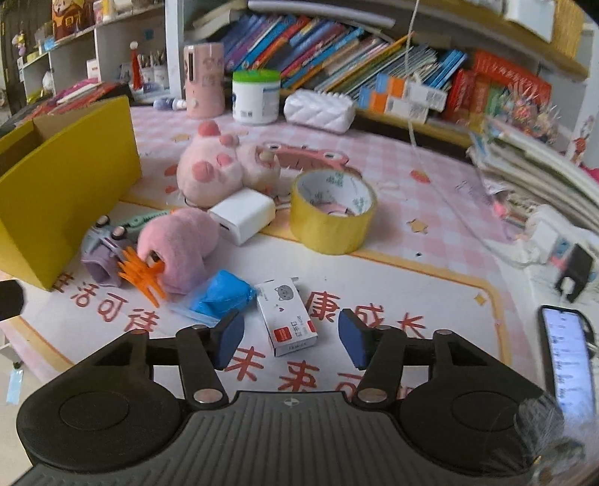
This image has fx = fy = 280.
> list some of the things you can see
books, plush toys, tape, small boxes, a phone, a yellow box
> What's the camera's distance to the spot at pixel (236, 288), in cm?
19.4
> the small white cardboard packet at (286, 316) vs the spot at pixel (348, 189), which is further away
spot at pixel (348, 189)
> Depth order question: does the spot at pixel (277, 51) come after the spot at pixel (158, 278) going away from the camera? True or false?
true
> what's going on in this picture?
a black gripper is reaching over a cluttered table towards a small white box, with pink plush toys, a roll of tape and a row of books behind it.
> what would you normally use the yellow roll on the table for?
sealing or sticking things together
